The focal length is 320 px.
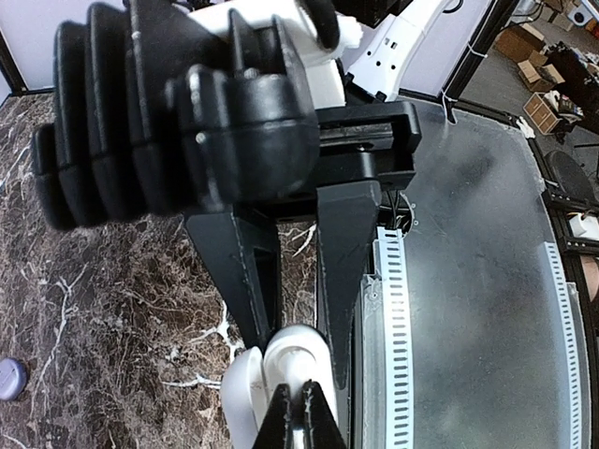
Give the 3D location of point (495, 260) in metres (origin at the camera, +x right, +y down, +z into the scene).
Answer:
(0.336, 0.057, 0.455)

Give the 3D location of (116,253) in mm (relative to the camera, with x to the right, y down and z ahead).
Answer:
(-234, 38, 384)

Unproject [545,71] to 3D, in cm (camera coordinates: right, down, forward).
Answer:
(243.7, -148.1, 216.2)

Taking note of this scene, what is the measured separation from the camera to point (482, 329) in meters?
0.397

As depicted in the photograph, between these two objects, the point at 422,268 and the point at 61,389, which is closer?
the point at 61,389

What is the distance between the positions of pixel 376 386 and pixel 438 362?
0.312ft

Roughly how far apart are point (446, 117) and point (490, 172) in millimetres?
149

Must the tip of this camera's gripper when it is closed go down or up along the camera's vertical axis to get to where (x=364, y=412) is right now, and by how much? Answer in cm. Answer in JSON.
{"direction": "down", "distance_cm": 17.0}

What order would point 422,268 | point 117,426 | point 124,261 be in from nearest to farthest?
point 117,426, point 124,261, point 422,268

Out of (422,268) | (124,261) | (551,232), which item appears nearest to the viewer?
(124,261)

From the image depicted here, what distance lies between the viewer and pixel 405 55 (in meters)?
0.321

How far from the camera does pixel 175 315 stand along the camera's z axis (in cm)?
36.2

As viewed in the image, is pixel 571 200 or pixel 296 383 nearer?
pixel 296 383

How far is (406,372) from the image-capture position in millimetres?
360

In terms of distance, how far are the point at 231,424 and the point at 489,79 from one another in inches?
116.52

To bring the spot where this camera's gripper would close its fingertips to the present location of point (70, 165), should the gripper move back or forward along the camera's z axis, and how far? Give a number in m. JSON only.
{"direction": "back", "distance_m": 0.061}

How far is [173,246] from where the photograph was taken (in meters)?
0.402

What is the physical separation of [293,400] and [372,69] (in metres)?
0.363

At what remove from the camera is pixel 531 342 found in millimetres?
395

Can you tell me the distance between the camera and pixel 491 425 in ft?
1.086

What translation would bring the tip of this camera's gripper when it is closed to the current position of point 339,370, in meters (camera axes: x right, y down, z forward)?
(0.015, 0.000, 0.019)

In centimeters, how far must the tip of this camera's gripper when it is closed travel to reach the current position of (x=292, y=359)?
1.2

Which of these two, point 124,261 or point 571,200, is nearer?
point 124,261

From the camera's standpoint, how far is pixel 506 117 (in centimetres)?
64.9

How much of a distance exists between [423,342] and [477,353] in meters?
0.095

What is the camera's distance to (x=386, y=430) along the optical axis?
324 mm

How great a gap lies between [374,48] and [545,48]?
343.4cm
